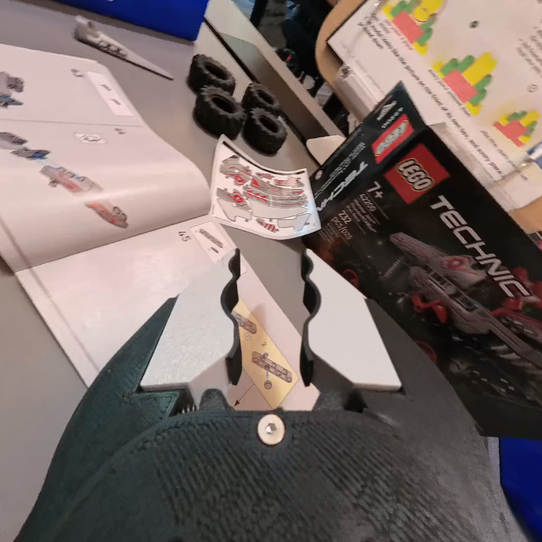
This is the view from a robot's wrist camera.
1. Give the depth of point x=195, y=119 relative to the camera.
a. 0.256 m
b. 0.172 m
a
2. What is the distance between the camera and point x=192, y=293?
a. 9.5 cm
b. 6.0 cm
a
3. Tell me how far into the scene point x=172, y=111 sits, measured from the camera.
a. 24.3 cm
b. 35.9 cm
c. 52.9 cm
a
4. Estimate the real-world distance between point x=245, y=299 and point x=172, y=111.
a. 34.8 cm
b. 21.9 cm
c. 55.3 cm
b
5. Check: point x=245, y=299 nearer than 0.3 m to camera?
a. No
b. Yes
b
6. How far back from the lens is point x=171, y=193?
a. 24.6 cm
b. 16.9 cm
b
